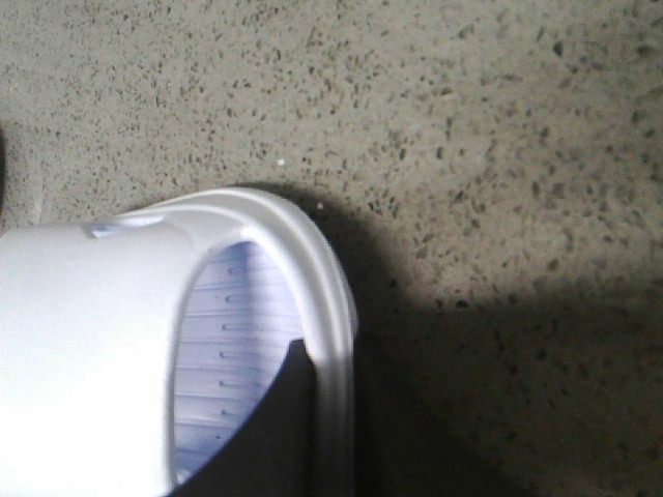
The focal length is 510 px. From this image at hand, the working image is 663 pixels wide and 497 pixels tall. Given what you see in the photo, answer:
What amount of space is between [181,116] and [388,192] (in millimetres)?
98

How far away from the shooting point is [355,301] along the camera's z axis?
0.140 m

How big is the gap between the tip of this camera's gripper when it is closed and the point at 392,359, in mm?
20

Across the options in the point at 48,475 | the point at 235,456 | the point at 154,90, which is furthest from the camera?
the point at 154,90

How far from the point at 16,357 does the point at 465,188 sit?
0.408ft

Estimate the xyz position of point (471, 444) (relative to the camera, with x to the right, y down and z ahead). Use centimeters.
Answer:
(3.1, 4.8, 11.8)

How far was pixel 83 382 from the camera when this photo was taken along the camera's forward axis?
0.125 m

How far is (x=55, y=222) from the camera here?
9.85 inches

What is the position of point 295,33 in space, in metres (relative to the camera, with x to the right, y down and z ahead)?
(-0.012, -0.063, 0.158)

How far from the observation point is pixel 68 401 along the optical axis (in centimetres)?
12.6

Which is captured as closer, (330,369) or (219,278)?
(330,369)

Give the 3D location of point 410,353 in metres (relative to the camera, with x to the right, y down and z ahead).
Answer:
(0.019, 0.029, 0.129)

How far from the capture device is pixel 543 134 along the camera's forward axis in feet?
0.366

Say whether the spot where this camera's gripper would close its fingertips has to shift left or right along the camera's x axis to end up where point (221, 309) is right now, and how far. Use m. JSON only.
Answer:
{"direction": "left", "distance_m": 0.035}

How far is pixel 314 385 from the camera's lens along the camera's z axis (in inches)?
3.65

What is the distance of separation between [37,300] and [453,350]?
0.368 ft

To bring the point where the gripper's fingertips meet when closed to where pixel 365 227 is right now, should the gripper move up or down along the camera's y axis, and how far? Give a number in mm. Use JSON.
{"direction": "up", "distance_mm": 35}

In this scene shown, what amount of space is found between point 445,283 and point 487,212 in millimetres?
20

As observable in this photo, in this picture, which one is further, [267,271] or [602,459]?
[267,271]

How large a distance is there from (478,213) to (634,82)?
0.040m

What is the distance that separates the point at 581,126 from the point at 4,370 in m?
0.154

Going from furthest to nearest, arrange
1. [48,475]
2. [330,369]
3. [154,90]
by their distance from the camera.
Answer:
[154,90] → [48,475] → [330,369]

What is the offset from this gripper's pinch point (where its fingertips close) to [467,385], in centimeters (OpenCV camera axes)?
(3.0, 0.3, 0.2)

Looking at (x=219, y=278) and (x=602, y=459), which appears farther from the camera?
(x=219, y=278)

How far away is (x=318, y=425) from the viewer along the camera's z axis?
78mm

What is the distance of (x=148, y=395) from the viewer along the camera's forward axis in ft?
0.383

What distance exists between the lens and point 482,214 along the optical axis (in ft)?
0.391
